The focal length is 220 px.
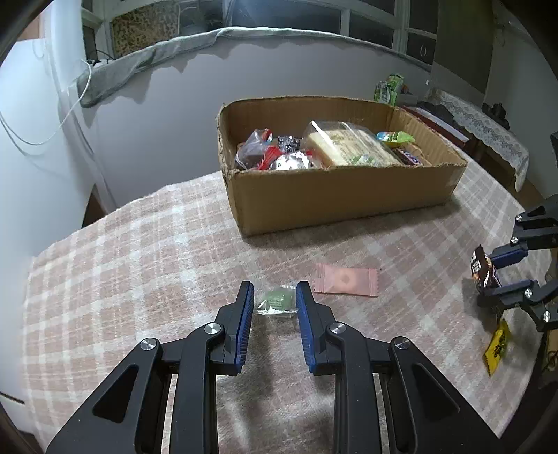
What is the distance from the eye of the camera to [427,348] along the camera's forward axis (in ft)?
0.36

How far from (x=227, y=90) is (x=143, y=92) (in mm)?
241

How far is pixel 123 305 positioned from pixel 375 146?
0.28 meters

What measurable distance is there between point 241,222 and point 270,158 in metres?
0.05

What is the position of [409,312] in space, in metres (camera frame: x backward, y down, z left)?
(-0.130, 0.060, -0.101)

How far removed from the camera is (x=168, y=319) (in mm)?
130

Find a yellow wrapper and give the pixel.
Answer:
(497, 344)

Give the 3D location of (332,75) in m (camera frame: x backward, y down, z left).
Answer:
(-0.590, -0.554, -0.203)

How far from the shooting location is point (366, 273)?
0.15 m

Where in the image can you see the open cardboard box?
(342, 190)

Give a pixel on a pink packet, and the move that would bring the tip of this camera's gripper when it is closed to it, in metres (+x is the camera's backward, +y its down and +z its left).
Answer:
[345, 280], offset (-0.015, 0.000, -0.051)

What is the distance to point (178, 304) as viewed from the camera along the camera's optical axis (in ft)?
0.45

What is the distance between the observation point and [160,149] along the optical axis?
0.54m

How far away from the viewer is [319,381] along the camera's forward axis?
4.15 inches

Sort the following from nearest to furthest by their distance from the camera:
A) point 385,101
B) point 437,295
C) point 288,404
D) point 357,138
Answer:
point 288,404 → point 437,295 → point 357,138 → point 385,101

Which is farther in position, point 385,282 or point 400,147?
point 400,147

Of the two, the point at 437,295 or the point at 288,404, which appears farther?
the point at 437,295

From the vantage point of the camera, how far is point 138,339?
0.386 feet

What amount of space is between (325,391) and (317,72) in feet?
2.60

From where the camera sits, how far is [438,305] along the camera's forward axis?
13.0 centimetres
